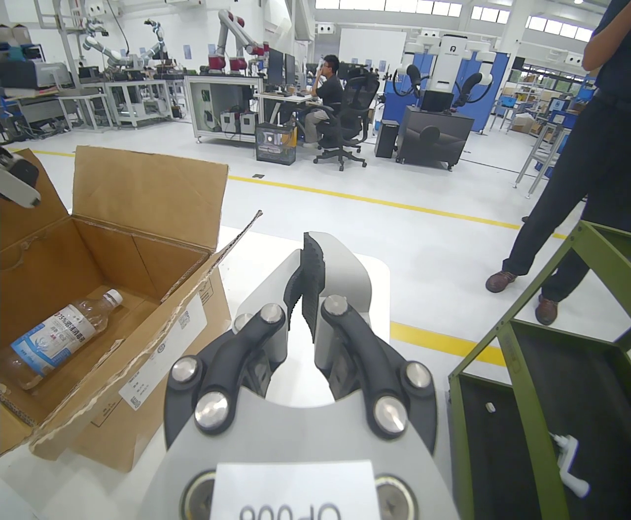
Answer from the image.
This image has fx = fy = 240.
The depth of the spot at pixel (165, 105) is 171 inches.
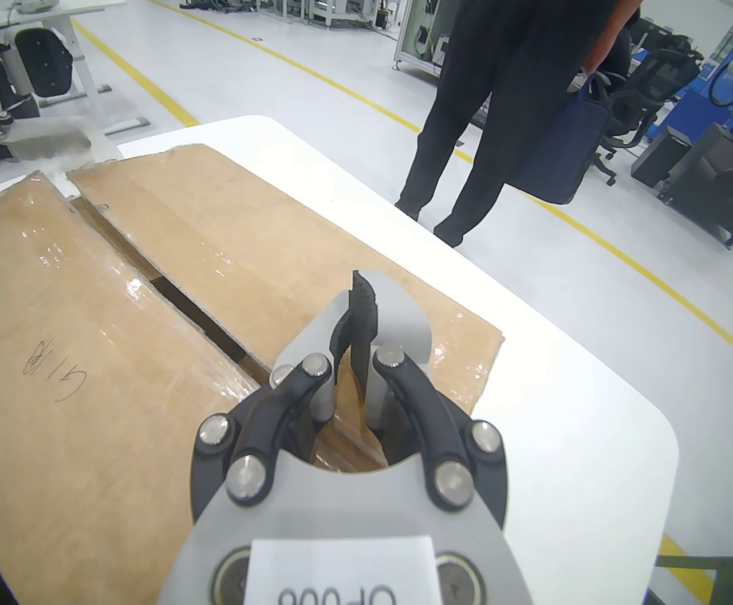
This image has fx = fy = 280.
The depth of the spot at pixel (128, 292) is 6 inches.
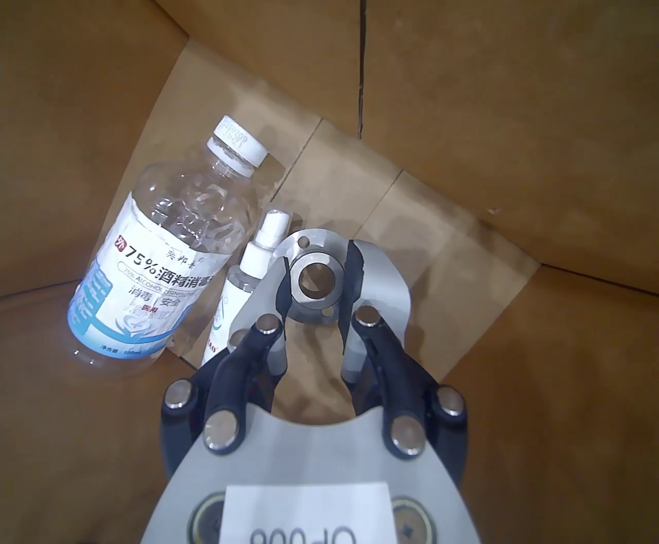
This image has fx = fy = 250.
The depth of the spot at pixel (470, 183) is 4 inches.
